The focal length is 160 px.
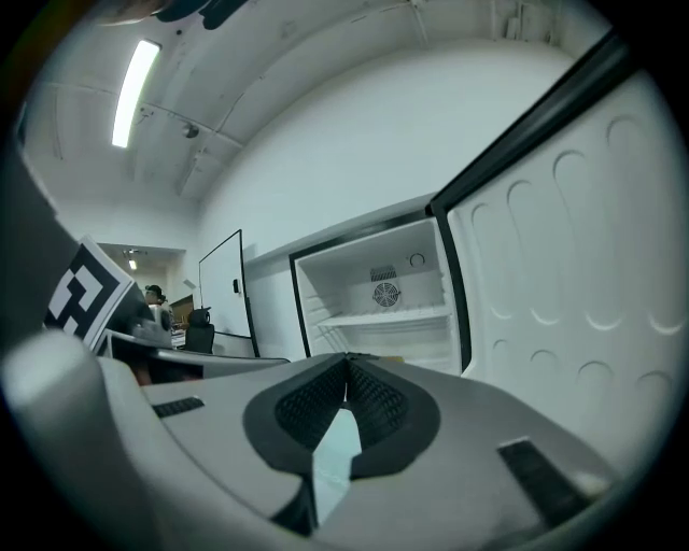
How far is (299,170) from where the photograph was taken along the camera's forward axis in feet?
3.646

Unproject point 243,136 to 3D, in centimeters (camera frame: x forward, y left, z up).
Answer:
(149.2, 128.9, 175.4)

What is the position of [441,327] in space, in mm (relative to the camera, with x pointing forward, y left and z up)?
(449, -300, -167)

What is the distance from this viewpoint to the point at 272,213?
123.9 centimetres

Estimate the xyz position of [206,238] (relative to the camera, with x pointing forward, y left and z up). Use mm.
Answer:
(2070, 2188, 560)

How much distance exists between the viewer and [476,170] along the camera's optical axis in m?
0.143

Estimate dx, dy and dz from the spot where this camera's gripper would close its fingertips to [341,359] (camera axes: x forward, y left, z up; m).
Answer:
(-0.009, -0.005, -0.002)

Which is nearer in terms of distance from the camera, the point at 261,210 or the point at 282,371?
the point at 282,371

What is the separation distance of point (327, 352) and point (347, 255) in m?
0.305

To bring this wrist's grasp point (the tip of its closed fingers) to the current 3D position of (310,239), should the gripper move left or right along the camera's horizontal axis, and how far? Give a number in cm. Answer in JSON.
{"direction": "left", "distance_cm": 23.6}

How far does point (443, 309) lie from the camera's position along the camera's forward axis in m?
0.334

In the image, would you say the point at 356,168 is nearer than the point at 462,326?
No

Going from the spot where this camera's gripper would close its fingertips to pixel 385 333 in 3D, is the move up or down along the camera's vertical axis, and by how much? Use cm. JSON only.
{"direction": "down", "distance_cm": 15.2}

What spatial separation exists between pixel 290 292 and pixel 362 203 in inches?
34.47

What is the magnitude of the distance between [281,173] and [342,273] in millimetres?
1179

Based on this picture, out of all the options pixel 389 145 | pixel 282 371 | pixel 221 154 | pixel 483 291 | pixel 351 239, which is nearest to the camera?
pixel 282 371

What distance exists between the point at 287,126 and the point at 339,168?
0.978 metres

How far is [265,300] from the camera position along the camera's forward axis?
4.693 feet

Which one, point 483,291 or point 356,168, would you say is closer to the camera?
point 483,291

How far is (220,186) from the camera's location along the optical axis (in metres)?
1.907

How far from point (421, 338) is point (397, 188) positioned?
0.729 m

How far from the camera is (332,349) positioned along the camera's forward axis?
0.498 metres

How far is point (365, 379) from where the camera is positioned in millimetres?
83

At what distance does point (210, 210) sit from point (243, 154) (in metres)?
1.071

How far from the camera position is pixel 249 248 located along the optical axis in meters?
1.397

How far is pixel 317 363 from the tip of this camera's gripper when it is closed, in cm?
1.9

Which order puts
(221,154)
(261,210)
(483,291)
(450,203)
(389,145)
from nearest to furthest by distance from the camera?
(483,291) < (450,203) < (389,145) < (261,210) < (221,154)
